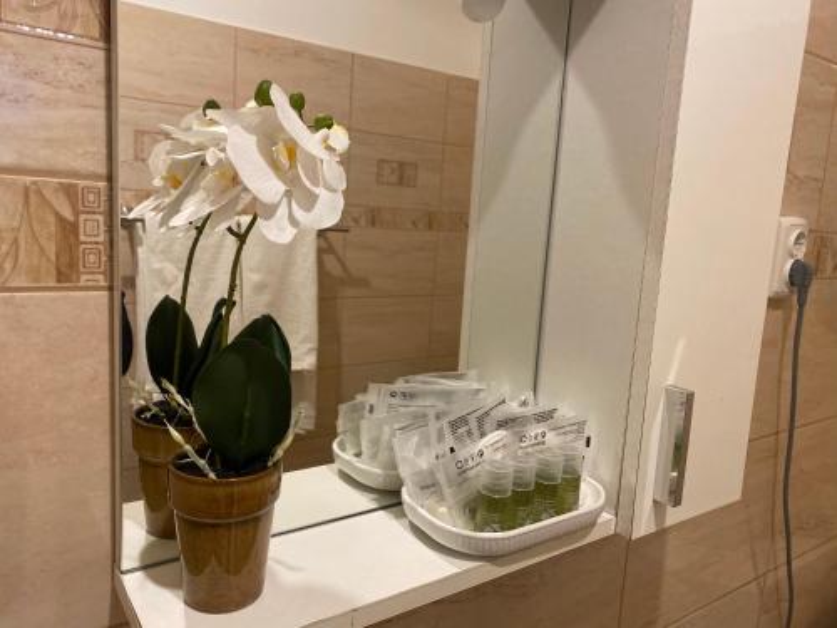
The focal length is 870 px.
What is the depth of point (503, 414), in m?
0.94
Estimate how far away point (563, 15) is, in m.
1.00
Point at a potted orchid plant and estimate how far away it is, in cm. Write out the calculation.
Pixel: (223, 367)
Edge pixels: (208, 608), (263, 81)
Apparent span = sqrt((263 - 208)^2 + (608 - 81)^2) = 530 px
Actual span ≈ 45.1 cm
Distance = focal length * actual span / apparent span = 870 * 45.1 / 530 = 74.0 cm
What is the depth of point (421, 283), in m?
1.03
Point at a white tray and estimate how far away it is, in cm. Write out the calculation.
Pixel: (514, 535)
Edge pixels: (427, 535), (598, 516)
Apparent span = sqrt((598 - 427)^2 + (535 - 516)^2) = 172 px
Actual span ≈ 17.2 cm
Distance = focal length * actual span / apparent span = 870 * 17.2 / 172 = 87.0 cm
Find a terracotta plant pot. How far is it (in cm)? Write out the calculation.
Pixel: (223, 535)
Edge pixels: (221, 612), (223, 479)
Apparent span = sqrt((223 - 221)^2 + (612 - 479)^2) = 133 px
Actual span ≈ 11.3 cm
Distance = focal length * actual span / apparent span = 870 * 11.3 / 133 = 73.9 cm
